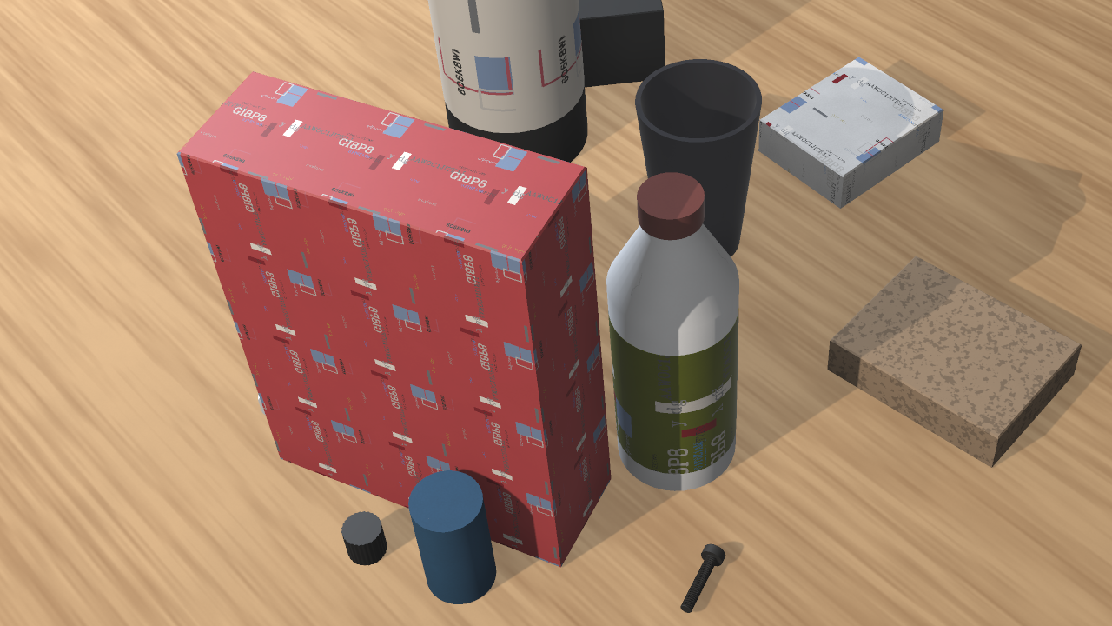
Compute the norm of the vector from the bottle at (674, 340) to the box at (953, 359). Tell me briefly.
=> 18.4 cm
In this photo, does pixel (565, 169) lie less than 100 cm from the point the shot was taken from?
=> Yes.
Not the pixel distance, the real one: how far is pixel (565, 169) from pixel (867, 183)? Tell me briefly.
=> Estimated: 34.3 cm.
Judging from the image, how far is pixel (306, 336) from pixel (645, 443)? Tell me briefly.
=> Roughly 17.9 cm in a straight line.
